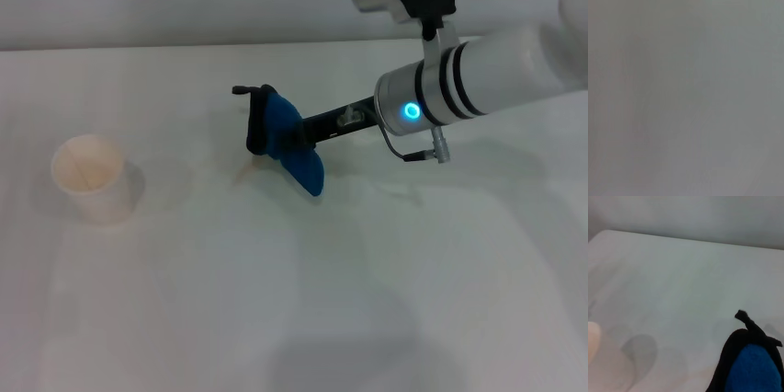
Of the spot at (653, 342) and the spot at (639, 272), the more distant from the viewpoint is the spot at (639, 272).
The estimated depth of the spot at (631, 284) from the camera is 43.7 centimeters.
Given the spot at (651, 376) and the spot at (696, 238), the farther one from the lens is the spot at (696, 238).
